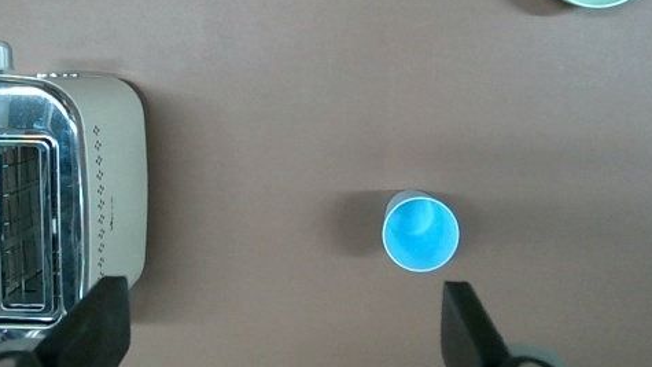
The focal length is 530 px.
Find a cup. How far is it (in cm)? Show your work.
Pixel: (420, 230)
Opposite edges: (383, 230), (459, 230)
Apparent size = 459 - 383 = 76 px
Physical size ≈ 8.7 cm
Distance from the camera = focal length · physical size / apparent size = 530 · 8.7 / 76 = 60.7 cm
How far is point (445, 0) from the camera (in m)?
0.606
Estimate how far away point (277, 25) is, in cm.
60.9
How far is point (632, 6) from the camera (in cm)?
60.4
